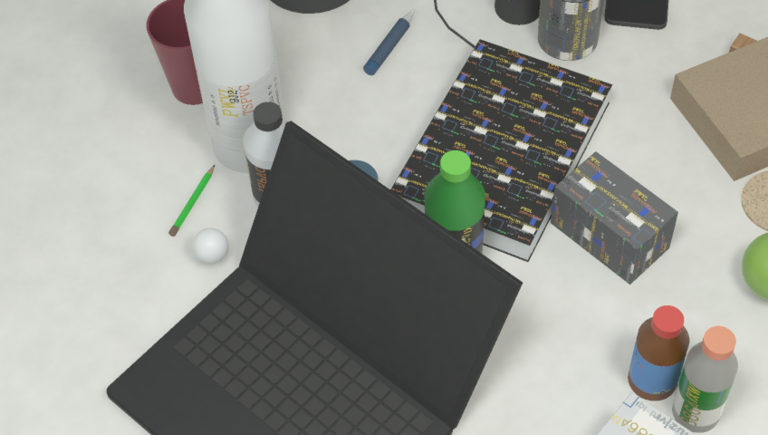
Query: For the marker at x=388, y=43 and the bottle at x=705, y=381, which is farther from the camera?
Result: the marker
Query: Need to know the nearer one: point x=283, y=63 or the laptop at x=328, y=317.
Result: the laptop at x=328, y=317
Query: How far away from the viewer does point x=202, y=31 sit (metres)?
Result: roughly 1.46 m
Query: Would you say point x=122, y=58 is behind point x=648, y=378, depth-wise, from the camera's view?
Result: yes
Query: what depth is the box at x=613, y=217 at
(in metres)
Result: roughly 1.51 m
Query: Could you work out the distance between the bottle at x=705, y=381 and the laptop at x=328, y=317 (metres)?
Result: roughly 0.39 m
